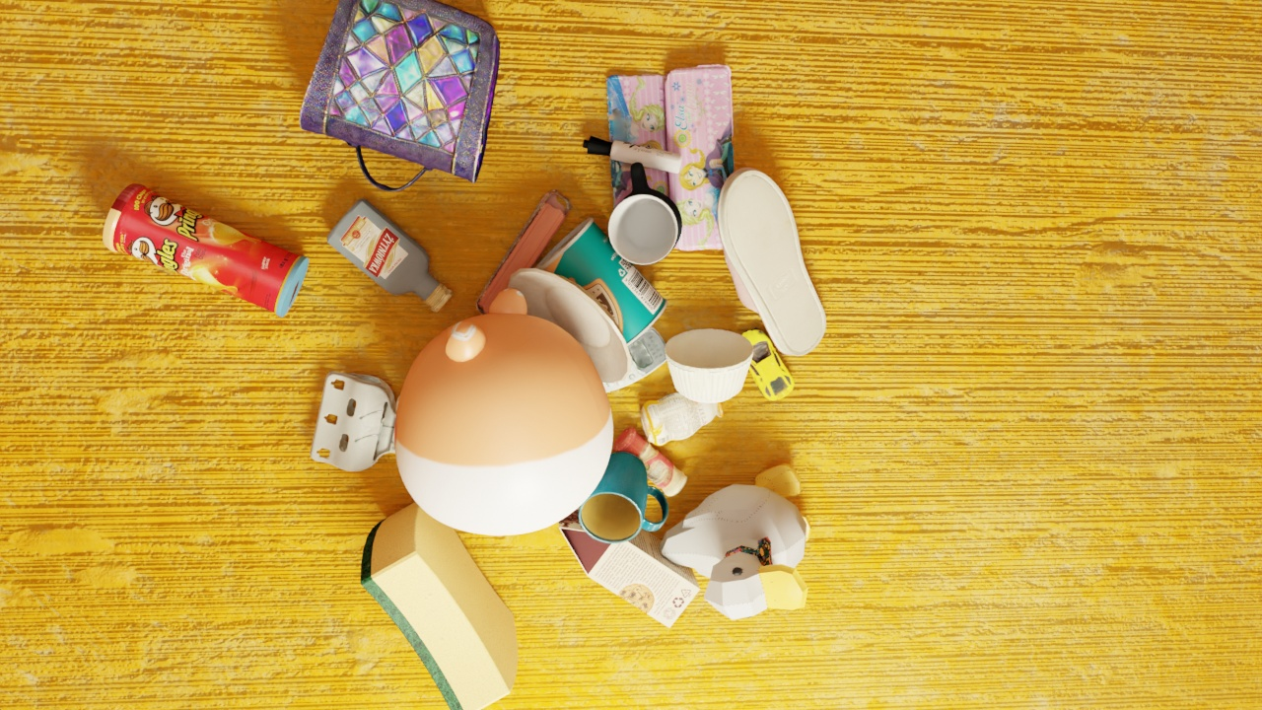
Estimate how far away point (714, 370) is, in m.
1.156
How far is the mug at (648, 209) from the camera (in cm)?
111.7
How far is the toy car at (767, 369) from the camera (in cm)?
123.2
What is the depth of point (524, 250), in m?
1.133
